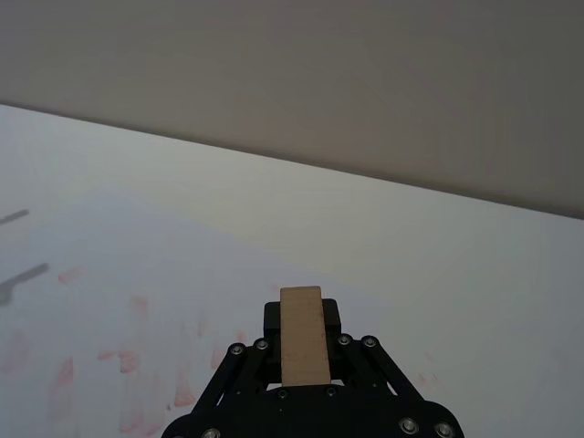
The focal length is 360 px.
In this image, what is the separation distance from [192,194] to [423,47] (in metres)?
0.238

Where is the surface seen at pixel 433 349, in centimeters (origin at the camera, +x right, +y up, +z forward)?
(9.1, -8.3, 22.6)

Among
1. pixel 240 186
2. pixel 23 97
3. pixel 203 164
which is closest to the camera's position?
pixel 240 186

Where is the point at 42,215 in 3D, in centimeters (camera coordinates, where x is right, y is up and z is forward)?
(-23.2, 0.3, 33.3)

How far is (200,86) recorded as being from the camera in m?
0.384

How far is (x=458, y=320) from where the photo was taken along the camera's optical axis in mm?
240

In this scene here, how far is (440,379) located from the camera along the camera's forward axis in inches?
8.33

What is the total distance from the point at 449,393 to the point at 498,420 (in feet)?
0.086

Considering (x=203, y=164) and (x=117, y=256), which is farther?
(x=203, y=164)

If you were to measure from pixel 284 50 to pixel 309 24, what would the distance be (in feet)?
0.113

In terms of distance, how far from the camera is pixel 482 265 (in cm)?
27.0

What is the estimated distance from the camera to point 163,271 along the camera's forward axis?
0.921ft

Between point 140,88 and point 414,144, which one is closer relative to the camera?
point 414,144

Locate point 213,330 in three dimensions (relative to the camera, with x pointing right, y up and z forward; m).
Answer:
(-0.052, -0.075, 0.242)

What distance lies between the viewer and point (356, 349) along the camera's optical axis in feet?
0.466

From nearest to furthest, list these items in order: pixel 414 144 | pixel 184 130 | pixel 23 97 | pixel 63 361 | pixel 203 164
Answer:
pixel 63 361, pixel 414 144, pixel 203 164, pixel 184 130, pixel 23 97

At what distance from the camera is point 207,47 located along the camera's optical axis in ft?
1.144

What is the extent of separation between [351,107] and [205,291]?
0.675ft

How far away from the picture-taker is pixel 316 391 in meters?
0.112

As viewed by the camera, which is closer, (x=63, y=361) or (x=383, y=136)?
(x=63, y=361)

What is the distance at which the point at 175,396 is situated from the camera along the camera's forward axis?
209 millimetres

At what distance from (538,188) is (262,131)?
0.267m

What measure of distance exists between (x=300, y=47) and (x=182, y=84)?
0.150 meters
